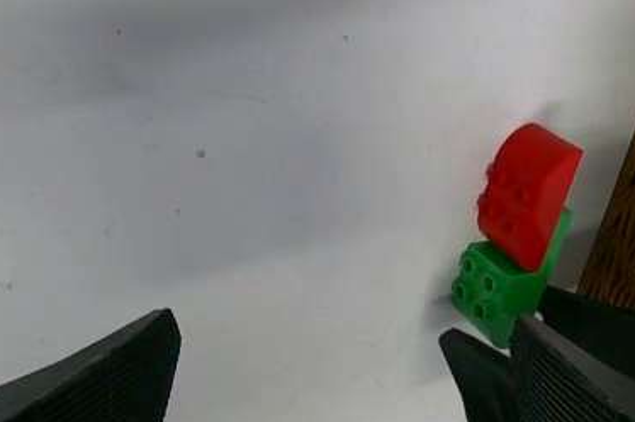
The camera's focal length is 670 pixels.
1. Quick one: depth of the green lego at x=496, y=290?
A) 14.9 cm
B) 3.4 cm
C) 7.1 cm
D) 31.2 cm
D
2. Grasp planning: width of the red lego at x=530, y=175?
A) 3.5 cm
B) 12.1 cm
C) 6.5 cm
A
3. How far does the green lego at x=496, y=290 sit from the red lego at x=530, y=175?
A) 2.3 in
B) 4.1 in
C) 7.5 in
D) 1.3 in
A
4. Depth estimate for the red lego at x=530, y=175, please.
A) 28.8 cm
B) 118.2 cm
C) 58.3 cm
A
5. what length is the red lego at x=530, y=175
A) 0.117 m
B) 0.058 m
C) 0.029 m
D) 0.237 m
B
